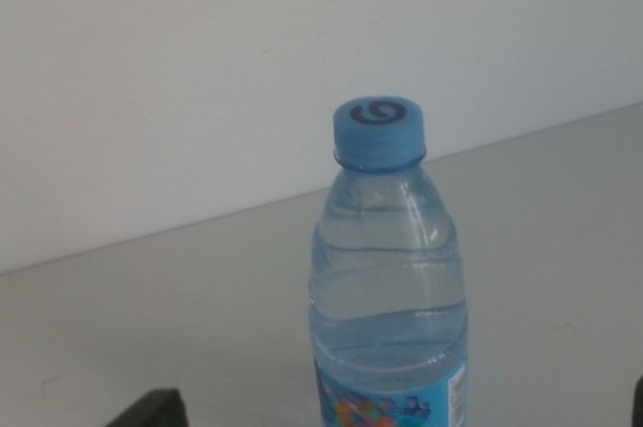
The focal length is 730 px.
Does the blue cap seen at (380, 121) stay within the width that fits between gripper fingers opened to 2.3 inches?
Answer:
yep
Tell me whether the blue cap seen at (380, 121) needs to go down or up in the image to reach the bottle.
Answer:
down
